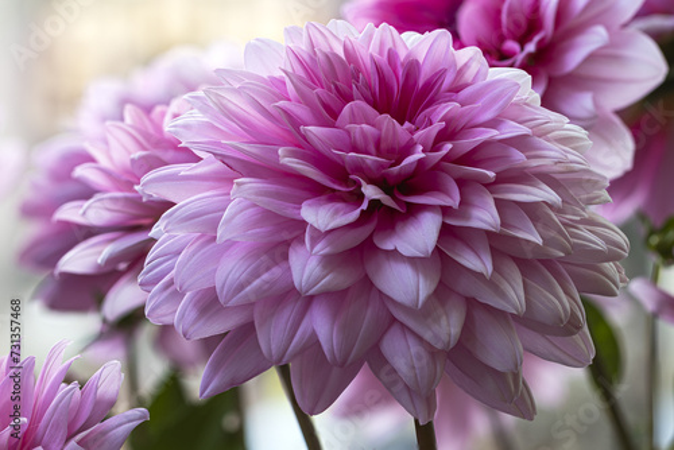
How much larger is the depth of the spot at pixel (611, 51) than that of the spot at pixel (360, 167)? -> about 6.7 cm
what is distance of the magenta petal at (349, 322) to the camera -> about 27.4 cm
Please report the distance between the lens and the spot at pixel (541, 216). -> about 28.4 cm
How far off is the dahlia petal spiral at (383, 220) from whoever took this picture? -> about 29.3 cm
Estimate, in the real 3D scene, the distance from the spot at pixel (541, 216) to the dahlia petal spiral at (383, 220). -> about 3.7 cm
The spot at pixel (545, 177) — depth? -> about 29.4 cm
